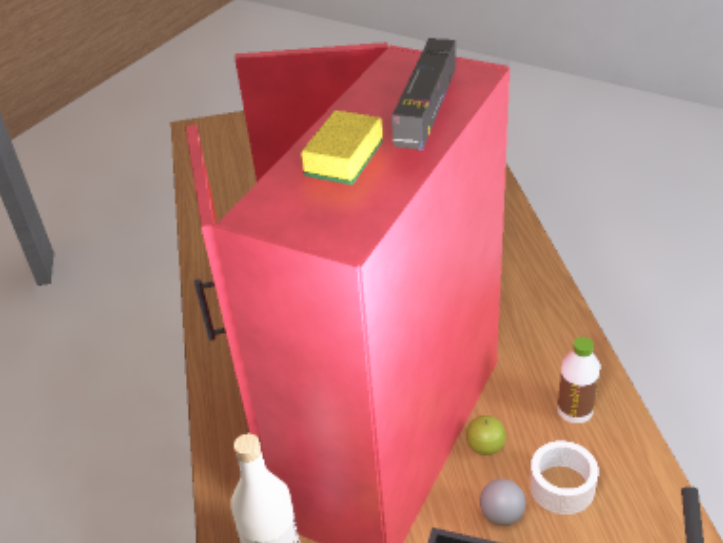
<question>Distance, the bottle near (267, 526) to the sponge near (343, 147)?
Options: 0.2 metres | 0.5 metres</question>
<answer>0.5 metres</answer>
<question>The bottle near (267, 526) is how far from the camera?
Options: 0.6 metres | 2.2 metres | 1.1 metres | 0.3 metres</question>
<answer>1.1 metres</answer>
<question>Please tell me the depth of the point at (398, 458) as seen from the camera.
Options: 3.7 metres | 1.2 metres | 1.7 metres | 2.5 metres</question>
<answer>1.2 metres</answer>
